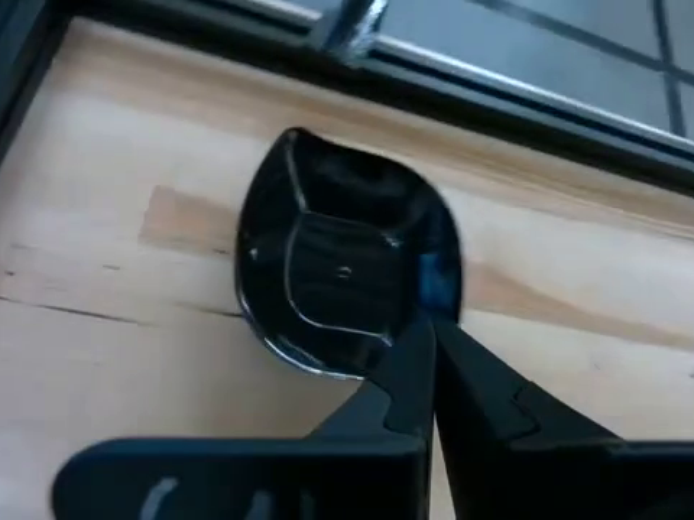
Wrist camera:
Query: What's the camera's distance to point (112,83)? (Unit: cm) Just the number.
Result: 20.3
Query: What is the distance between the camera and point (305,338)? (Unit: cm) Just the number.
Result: 17.5
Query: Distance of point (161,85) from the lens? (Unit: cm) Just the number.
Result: 20.8
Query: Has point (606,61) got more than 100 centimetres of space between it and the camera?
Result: yes
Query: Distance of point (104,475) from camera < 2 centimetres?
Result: no
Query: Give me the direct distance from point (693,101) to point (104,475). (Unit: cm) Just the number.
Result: 225.7
